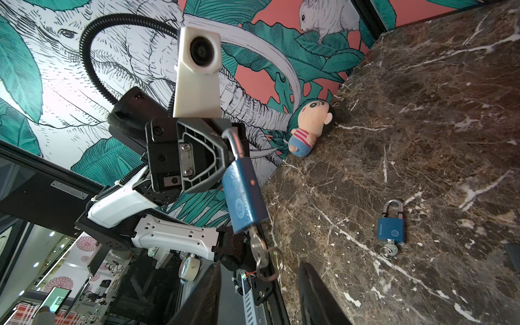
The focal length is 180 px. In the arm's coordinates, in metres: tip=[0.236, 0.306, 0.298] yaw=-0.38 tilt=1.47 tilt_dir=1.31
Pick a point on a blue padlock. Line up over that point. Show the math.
Blue padlock: at (244, 197)
Where the gripper would land: below the picture
Offset right in the picture ≈ 0.016 m
Offset up in the picture ≈ 0.024 m
Picture right, in the arm's axes = (cos(yaw), sin(yaw)) = (cos(-0.38), sin(-0.38)) = (0.929, -0.371)
Picture up, in the arm's axes = (-sin(yaw), cos(yaw)) = (0.371, 0.929)
Move = offset right * picture right + offset up * picture up = 0.016 * (0.929, -0.371) + 0.024 * (0.371, 0.929) = (0.024, 0.016) m
Target = tip + move = (0.236, 0.306) + (0.024, 0.016) = (0.260, 0.322) m
Distance to move = sqrt(0.024^2 + 0.016^2) = 0.029 m
Lined up already (within 0.02 m)? 0.029 >= 0.02, so no
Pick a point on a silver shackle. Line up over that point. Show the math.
Silver shackle: at (235, 143)
Where the gripper would land: below the picture
Offset right in the picture ≈ 0.023 m
Offset up in the picture ≈ 0.051 m
Picture right, in the arm's axes = (cos(yaw), sin(yaw)) = (cos(-0.38), sin(-0.38)) = (0.929, -0.371)
Picture up, in the arm's axes = (-sin(yaw), cos(yaw)) = (0.371, 0.929)
Move = offset right * picture right + offset up * picture up = 0.023 * (0.929, -0.371) + 0.051 * (0.371, 0.929) = (0.040, 0.039) m
Target = tip + move = (0.236, 0.306) + (0.040, 0.039) = (0.276, 0.345) m
Distance to move = sqrt(0.040^2 + 0.039^2) = 0.056 m
Lined up already (within 0.02 m)? 0.056 >= 0.02, so no
